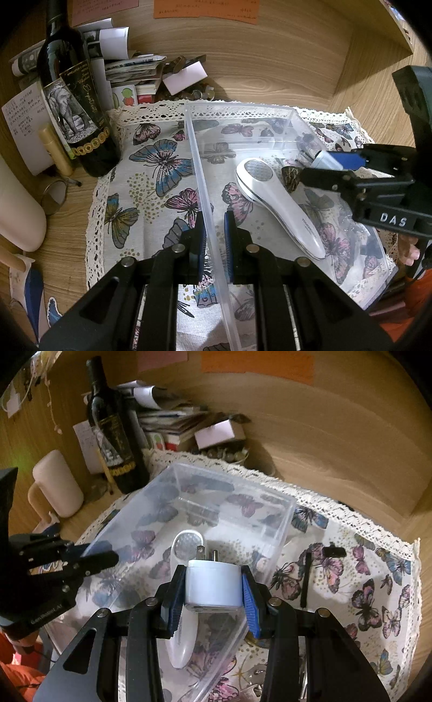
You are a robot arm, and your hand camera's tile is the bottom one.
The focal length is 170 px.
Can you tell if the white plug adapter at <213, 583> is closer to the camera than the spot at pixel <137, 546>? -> yes
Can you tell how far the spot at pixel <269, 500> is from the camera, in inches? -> 7in
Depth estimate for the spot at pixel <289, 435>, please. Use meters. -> 0.25m
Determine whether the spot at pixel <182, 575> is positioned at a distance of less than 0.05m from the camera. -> no
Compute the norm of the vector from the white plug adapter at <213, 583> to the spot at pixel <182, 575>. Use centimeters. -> 2cm
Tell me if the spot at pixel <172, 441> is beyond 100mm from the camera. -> yes
